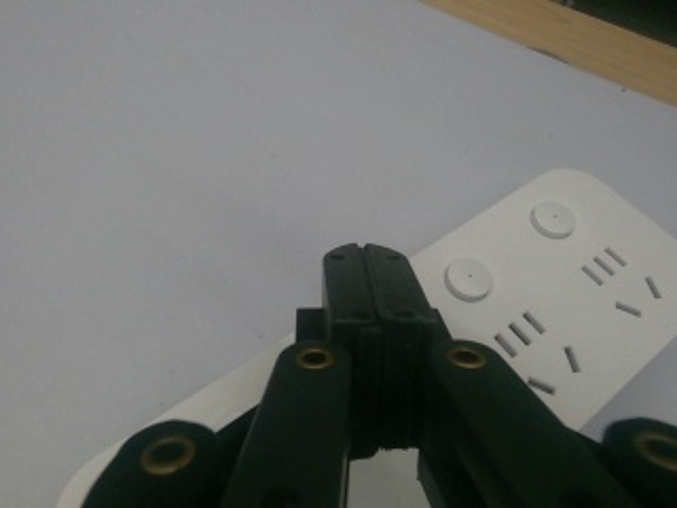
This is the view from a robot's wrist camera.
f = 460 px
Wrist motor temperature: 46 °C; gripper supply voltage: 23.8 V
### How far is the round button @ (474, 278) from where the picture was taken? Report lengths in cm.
14.5

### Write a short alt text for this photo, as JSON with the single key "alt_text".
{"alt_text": "A dark gripper with closed jaws above a white power strip on a pale surface"}

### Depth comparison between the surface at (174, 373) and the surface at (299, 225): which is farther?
surface at (299, 225)

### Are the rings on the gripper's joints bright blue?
No, they're brass-coloured.

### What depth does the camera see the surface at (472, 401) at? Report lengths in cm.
6.2

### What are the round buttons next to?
The socket slots

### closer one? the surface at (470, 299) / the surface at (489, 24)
surface at (470, 299)

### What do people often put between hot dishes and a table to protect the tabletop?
A trivet or heat mat

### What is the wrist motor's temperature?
46 °C

